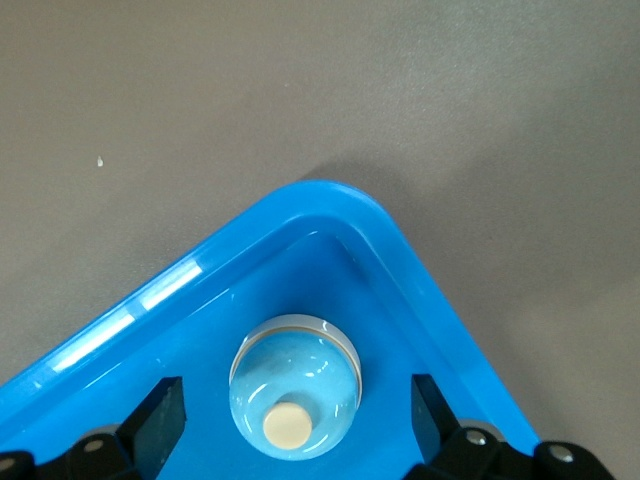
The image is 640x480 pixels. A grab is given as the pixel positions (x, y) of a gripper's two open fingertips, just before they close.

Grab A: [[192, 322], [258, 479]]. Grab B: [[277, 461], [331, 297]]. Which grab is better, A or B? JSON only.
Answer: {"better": "B", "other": "slips"}

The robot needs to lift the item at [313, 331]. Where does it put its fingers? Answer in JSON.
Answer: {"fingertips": [[209, 361], [385, 396]]}

